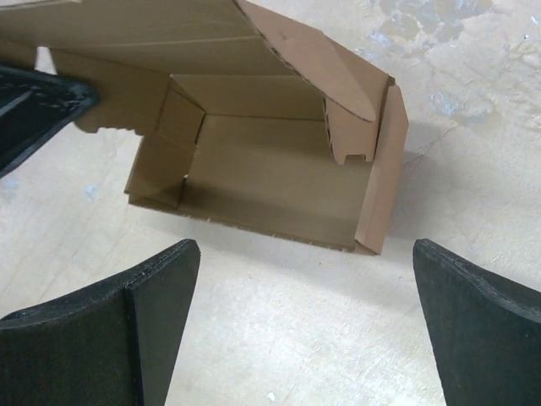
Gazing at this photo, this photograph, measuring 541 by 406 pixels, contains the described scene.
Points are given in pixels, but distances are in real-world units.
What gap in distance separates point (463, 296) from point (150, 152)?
0.248 meters

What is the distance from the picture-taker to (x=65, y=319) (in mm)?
74

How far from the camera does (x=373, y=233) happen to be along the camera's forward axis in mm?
194

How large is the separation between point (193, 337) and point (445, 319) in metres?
0.254

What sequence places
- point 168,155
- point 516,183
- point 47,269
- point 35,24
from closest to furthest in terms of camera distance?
point 35,24
point 516,183
point 168,155
point 47,269

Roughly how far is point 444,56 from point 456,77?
19mm

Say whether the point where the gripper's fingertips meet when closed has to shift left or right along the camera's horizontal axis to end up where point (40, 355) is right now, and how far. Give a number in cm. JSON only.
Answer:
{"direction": "left", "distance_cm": 5.3}

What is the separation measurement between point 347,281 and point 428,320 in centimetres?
14.7

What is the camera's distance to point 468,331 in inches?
3.66

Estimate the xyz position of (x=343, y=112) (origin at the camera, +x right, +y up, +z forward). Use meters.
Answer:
(0.034, 0.041, 0.166)

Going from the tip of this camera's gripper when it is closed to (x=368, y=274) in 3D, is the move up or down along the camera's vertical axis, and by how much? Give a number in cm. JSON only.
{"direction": "down", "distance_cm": 3.6}

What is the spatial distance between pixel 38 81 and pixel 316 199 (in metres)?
0.179

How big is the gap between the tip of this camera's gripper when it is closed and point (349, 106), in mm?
65

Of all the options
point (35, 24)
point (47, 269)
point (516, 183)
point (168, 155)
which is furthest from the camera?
point (47, 269)

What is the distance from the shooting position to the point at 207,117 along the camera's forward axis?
322 mm

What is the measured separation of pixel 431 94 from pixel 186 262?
220 mm

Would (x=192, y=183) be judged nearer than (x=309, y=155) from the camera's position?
No

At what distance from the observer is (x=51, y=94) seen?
220 mm

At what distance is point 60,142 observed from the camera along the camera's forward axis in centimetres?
39.4

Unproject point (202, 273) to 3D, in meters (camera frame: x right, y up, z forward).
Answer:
(-0.057, -0.060, 0.321)

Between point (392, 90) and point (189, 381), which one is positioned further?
point (189, 381)

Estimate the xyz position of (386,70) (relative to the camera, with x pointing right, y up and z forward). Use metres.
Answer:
(0.090, 0.102, 0.276)

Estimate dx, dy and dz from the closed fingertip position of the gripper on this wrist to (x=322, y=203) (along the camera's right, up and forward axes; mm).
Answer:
(24, 17, 113)

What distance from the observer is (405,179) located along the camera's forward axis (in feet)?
0.866

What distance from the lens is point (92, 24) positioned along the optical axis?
0.530 feet

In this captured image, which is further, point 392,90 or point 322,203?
point 322,203

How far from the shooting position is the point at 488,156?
0.244m
